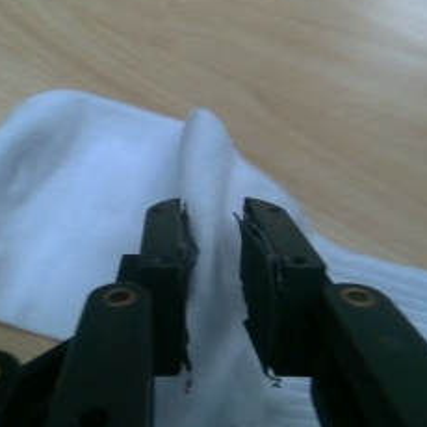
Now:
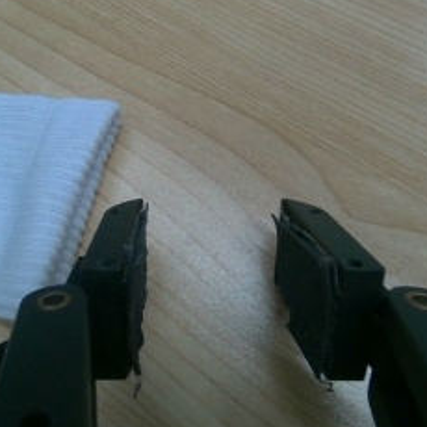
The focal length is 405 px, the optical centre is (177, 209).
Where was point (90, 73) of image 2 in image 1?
out of view
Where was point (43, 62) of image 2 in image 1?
out of view
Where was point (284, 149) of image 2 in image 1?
hidden
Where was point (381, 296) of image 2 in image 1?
on the gripper
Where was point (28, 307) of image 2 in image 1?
on the gripper
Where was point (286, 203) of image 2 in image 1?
on the gripper
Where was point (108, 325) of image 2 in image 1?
on the gripper
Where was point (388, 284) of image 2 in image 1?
on the gripper
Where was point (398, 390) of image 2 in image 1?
on the gripper
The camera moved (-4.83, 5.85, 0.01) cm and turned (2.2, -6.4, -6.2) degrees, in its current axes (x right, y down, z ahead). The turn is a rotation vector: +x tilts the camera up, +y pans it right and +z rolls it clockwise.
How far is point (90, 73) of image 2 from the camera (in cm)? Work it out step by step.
Same point in image 1: out of view, so can't triangulate
Depth by eye: about 14.6 cm
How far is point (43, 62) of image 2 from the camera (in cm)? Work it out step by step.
Same point in image 1: out of view, so can't triangulate
Depth by eye: about 15.0 cm
